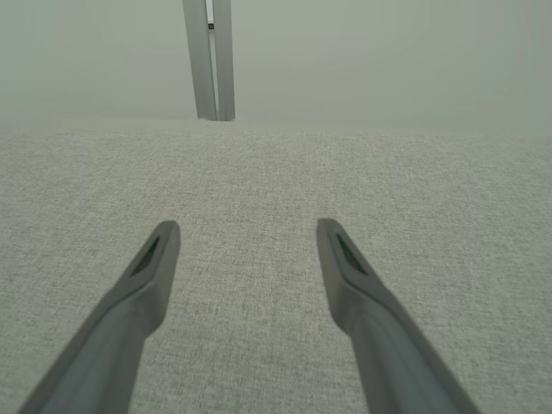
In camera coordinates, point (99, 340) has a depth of 6.5 centimeters.
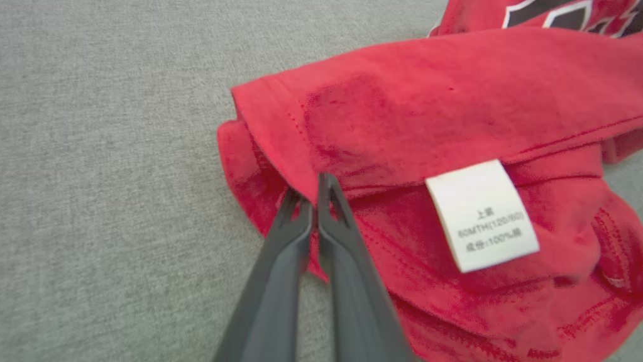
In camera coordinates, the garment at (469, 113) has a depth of 10.6 centimeters.
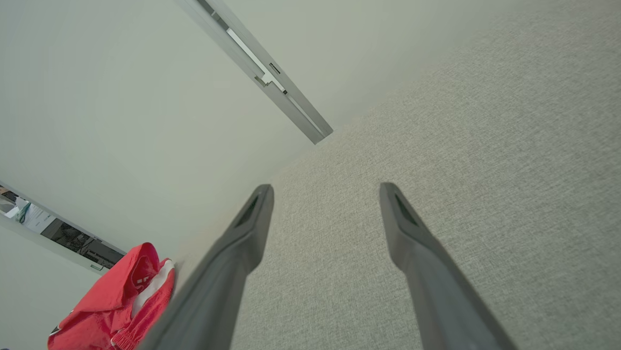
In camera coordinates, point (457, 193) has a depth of 21.4 centimeters.
